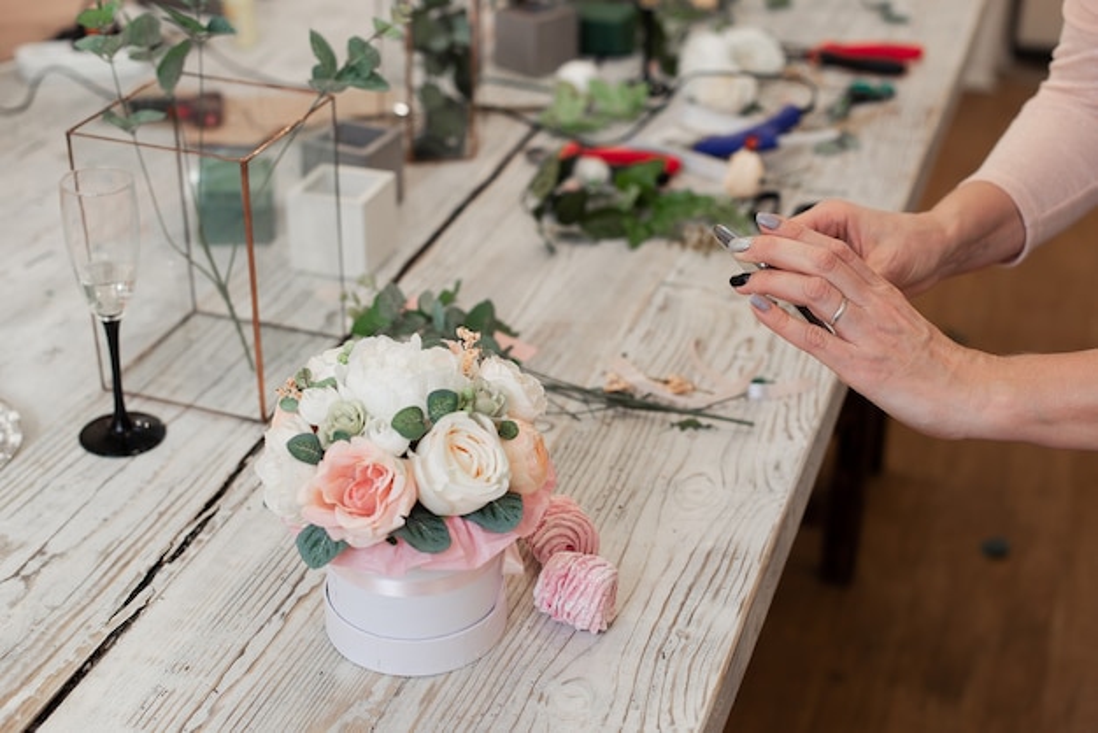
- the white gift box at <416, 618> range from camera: 4.8 feet
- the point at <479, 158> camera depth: 7.5 feet
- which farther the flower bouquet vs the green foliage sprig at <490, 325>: the green foliage sprig
